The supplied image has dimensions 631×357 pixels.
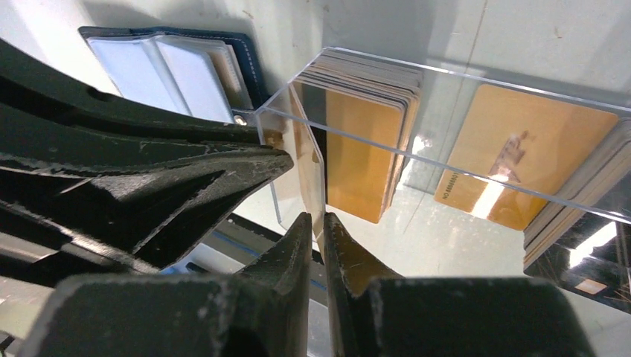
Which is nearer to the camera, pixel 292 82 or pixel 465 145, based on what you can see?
pixel 292 82

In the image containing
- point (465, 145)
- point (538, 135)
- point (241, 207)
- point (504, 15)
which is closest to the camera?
point (504, 15)

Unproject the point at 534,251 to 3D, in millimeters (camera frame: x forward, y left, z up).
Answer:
(167, -114, -37)

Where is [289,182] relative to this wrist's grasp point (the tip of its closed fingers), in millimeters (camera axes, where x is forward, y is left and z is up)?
(27, 15, 16)

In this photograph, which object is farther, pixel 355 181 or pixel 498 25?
pixel 355 181

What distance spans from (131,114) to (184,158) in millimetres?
26

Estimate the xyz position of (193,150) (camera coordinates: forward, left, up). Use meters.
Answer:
(0.125, 0.049, 0.012)

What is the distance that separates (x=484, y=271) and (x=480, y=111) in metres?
0.15

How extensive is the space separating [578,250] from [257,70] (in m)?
0.20

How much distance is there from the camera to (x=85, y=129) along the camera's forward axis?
0.352ft

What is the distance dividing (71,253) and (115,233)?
0.051 feet

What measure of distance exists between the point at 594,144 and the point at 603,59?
3.6 centimetres

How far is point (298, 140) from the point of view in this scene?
0.16m

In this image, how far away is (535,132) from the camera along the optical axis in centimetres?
14.6

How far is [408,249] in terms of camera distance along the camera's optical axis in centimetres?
26.9

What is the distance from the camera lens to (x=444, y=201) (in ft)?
0.68

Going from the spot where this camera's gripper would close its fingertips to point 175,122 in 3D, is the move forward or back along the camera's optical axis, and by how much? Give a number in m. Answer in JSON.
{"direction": "back", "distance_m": 0.020}

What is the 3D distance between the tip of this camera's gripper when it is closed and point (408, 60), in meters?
0.09

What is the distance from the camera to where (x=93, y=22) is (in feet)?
0.81

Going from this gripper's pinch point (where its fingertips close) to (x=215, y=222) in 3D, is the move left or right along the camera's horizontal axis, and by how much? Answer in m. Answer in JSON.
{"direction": "left", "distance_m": 0.049}

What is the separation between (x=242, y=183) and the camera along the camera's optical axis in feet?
0.51

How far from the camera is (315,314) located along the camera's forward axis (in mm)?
505

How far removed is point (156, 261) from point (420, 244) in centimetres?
19.2

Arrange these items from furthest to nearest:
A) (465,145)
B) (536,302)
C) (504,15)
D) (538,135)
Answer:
(465,145), (538,135), (504,15), (536,302)

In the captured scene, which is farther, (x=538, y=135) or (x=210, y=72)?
(x=210, y=72)

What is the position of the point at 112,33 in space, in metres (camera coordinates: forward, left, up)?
(0.226, 0.146, 0.104)

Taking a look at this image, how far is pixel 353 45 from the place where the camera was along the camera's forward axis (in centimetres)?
16.3
